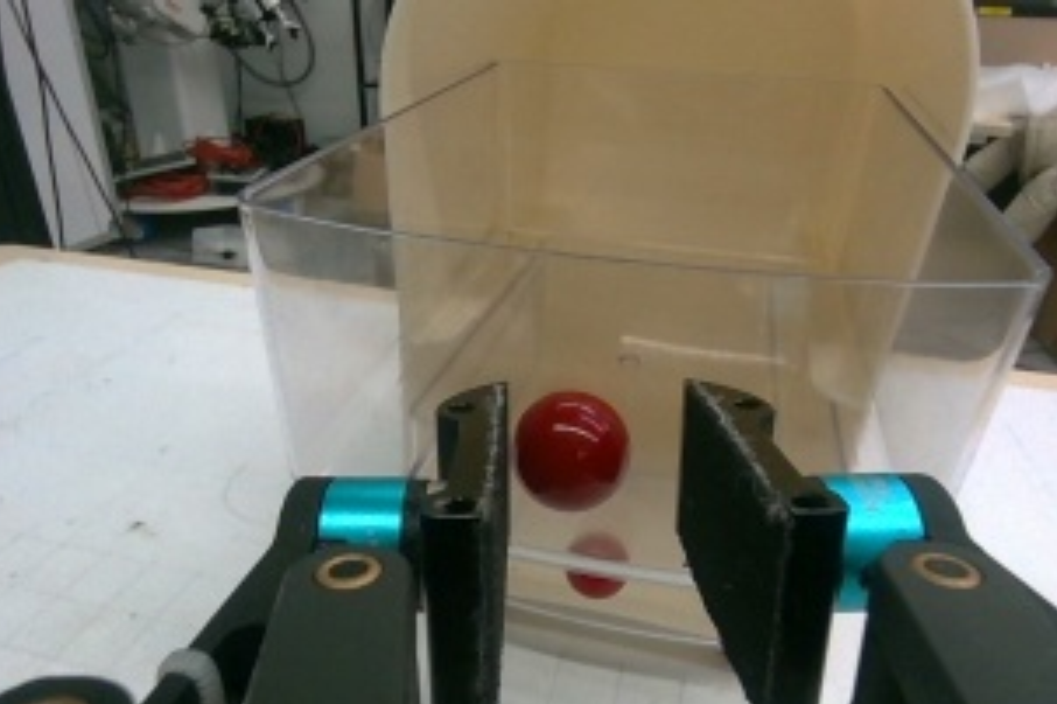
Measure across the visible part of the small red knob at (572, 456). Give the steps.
Real span ≈ 1.9 cm
Edges: (572, 390), (572, 509)
Span in pixels = 509 - 390 = 119 px
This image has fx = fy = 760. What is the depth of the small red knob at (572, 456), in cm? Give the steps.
Depth = focal length * real span / span in pixels = 760 * 1.9 / 119 = 12.1 cm
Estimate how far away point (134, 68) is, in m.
2.784
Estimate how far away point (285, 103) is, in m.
3.165
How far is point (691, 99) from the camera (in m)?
0.288
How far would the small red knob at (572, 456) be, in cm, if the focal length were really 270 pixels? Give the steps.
Depth = focal length * real span / span in pixels = 270 * 1.9 / 119 = 4.3 cm
